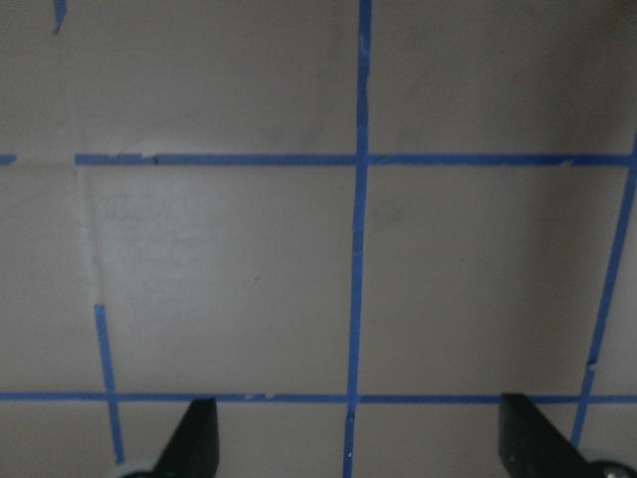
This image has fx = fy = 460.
**What's the depth to point (539, 62) in mm? A rough figure will do. Number only.**
377

**Please tell me the depth of point (315, 327) as seen from the camera. Answer in mm. A rough figure will do. Number only.**
450

**What distance separates point (315, 327) from point (166, 290) in mm? A rough figure will do. Number only.**
146

**I want to know how far point (166, 290) is from the camera. Answer in mm. A rough figure will do. Number only.**
440

